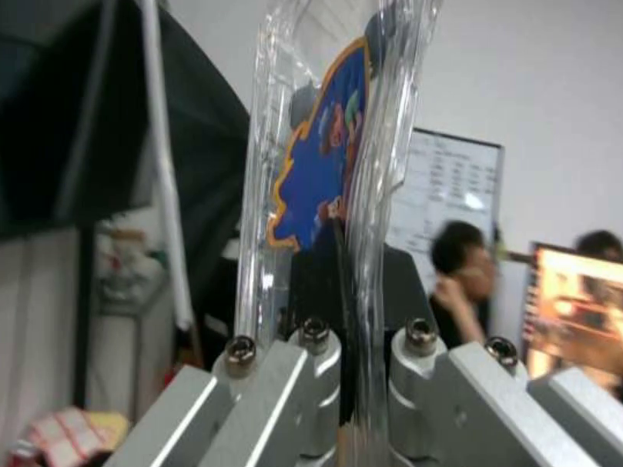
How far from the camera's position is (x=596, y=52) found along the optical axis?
2.628 meters

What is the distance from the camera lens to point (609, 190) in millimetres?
2648

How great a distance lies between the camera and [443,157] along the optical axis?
9.034ft

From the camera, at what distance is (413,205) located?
9.068 feet

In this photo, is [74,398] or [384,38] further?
[74,398]

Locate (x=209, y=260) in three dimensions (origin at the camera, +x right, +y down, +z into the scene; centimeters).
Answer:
(-31.7, 6.5, 116.7)

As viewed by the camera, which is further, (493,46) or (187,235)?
(493,46)

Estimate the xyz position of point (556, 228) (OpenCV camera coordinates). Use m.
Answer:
(1.831, -0.029, 2.757)

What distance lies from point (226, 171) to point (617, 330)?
4.023ft

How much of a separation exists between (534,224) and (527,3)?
1.214 meters

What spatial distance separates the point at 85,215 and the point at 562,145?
3.009 meters

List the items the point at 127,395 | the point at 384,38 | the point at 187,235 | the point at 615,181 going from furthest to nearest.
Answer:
the point at 615,181 → the point at 127,395 → the point at 187,235 → the point at 384,38

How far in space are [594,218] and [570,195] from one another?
0.766ft

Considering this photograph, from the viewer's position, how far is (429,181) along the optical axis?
275.9 centimetres

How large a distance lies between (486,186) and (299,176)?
2913 millimetres

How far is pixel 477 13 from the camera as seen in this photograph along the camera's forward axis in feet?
8.869

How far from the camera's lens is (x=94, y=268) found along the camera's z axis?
110.5 cm

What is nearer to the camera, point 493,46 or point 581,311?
point 581,311

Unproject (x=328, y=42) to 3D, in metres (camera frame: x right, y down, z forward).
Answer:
(0.007, -0.058, 0.152)

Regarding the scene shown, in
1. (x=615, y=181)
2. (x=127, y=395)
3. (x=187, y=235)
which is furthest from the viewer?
(x=615, y=181)

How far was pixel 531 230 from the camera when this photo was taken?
9.176 ft

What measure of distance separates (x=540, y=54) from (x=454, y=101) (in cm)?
65.0

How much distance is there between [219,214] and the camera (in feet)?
3.892
